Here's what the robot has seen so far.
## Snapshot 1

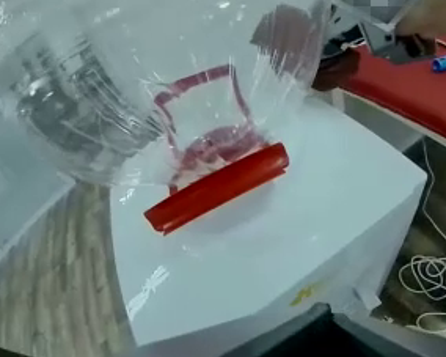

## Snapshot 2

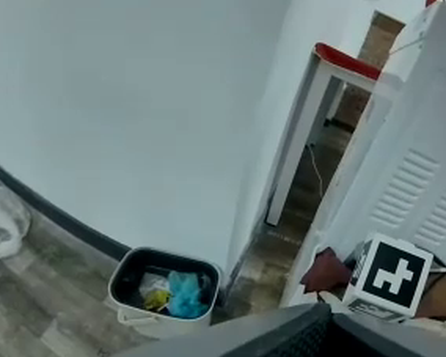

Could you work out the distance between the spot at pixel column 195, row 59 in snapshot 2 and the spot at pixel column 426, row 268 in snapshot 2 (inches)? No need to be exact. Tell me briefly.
Just about 17 inches.
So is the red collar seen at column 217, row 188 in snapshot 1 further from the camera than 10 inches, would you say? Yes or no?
No
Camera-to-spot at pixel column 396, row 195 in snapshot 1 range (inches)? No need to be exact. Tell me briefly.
6 inches or so.
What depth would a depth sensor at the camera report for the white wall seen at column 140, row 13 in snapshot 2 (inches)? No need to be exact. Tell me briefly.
Roughly 16 inches.
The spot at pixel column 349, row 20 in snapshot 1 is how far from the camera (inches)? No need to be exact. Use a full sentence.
The spot at pixel column 349, row 20 in snapshot 1 sits about 8 inches away.
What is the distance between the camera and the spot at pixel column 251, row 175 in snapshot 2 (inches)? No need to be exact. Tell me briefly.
Looks like 21 inches.
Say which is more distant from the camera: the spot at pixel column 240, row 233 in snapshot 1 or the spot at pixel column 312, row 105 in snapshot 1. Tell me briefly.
Probably the spot at pixel column 312, row 105 in snapshot 1.
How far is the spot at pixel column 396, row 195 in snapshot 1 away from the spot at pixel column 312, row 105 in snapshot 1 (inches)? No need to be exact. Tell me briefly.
Close to 6 inches.
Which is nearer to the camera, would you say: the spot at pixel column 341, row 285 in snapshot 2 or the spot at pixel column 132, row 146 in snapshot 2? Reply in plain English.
The spot at pixel column 341, row 285 in snapshot 2, I think.
